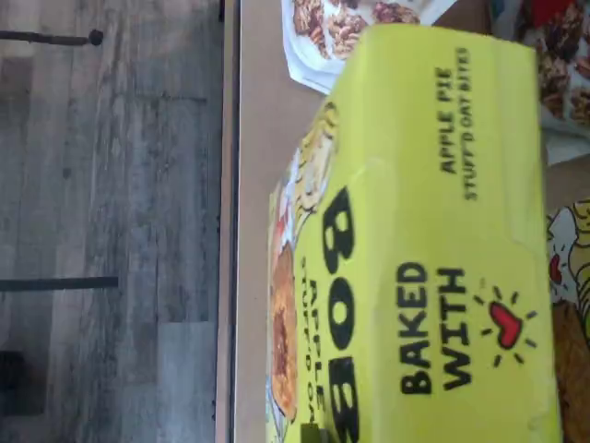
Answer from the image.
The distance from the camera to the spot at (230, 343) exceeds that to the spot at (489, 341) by 16 centimeters.
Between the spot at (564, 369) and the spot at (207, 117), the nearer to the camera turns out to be the spot at (564, 369).
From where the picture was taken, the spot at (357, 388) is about 13 centimeters away.
